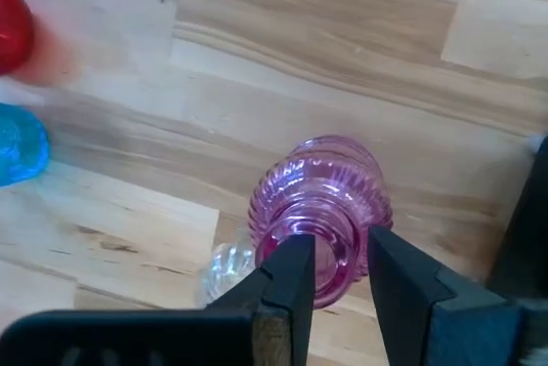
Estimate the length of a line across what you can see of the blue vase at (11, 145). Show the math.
Real size ≈ 5.3 cm
Endpoints: (11, 106), (11, 183)
Apparent size = 183 − 106 = 77 px
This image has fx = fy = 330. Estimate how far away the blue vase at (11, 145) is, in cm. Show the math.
Distance from the camera = focal length × real size ÷ apparent size = 330 × 5.3 ÷ 77 = 22.7 cm
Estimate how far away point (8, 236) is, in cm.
26.2
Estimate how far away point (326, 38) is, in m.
0.21
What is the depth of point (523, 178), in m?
0.21
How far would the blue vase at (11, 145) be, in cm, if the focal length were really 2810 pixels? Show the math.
Distance from the camera = focal length × real size ÷ apparent size = 2810 × 5.3 ÷ 77 = 193.4 cm
